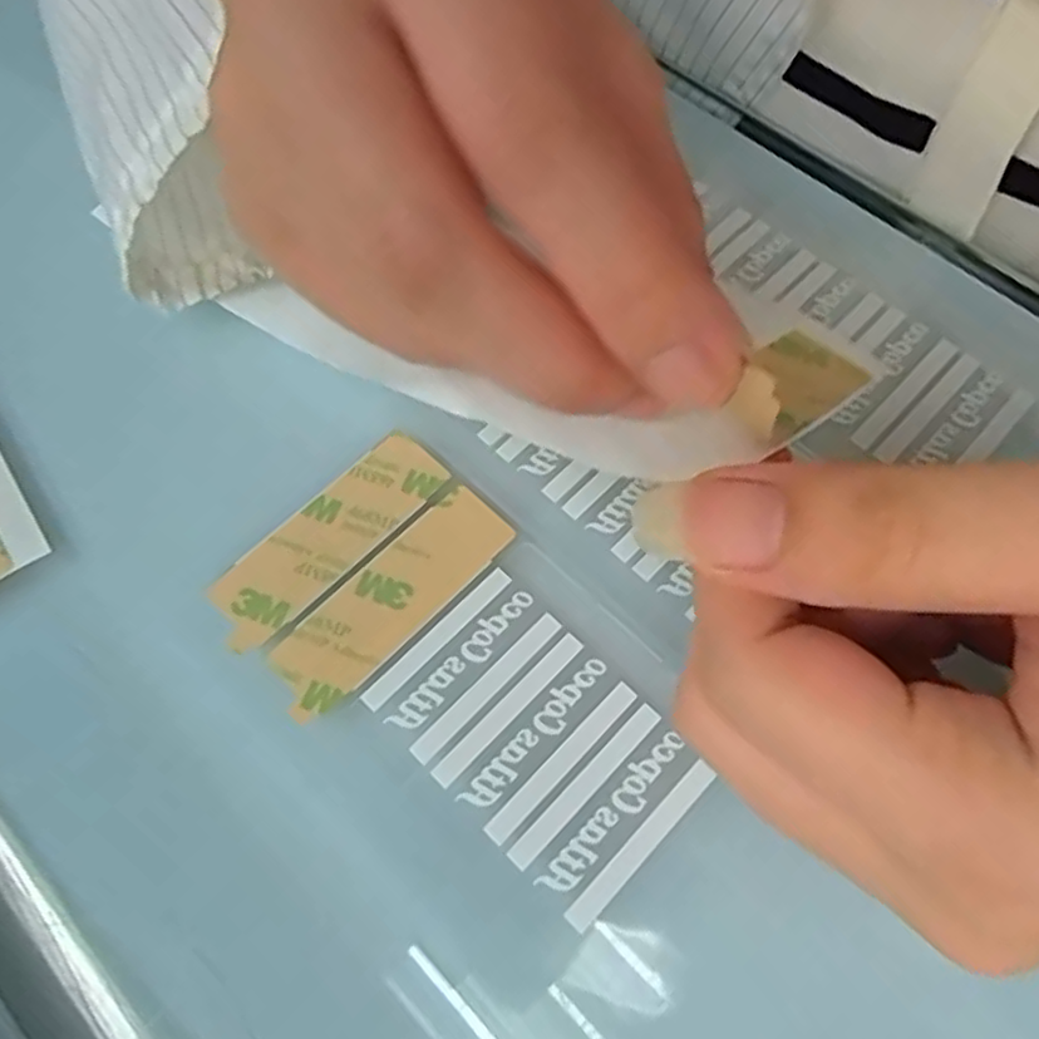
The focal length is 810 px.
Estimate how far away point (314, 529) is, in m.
0.186
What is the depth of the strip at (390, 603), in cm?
18.2
